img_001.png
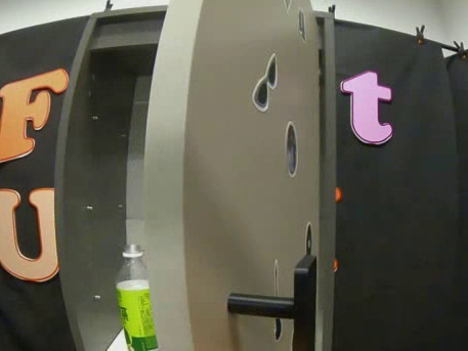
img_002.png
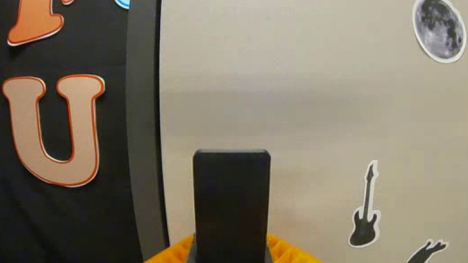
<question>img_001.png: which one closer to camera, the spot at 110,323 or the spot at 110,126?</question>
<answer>spot at 110,323</answer>
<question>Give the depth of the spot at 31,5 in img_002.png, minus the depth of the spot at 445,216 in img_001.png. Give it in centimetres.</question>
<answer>19.1</answer>
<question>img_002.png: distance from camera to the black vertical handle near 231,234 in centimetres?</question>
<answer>12.3</answer>
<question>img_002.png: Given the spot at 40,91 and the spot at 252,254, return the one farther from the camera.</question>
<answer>spot at 40,91</answer>
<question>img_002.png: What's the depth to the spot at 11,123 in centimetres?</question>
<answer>61.5</answer>
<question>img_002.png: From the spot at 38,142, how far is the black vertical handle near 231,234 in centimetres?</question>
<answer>71.3</answer>
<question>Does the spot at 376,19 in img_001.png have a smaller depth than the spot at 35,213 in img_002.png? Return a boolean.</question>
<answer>True</answer>
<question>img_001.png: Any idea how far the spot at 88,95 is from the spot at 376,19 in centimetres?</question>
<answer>62.0</answer>
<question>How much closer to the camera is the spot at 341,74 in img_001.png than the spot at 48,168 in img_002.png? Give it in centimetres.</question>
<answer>26.4</answer>
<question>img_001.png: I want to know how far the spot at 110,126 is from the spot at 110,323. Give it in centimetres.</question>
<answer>15.6</answer>
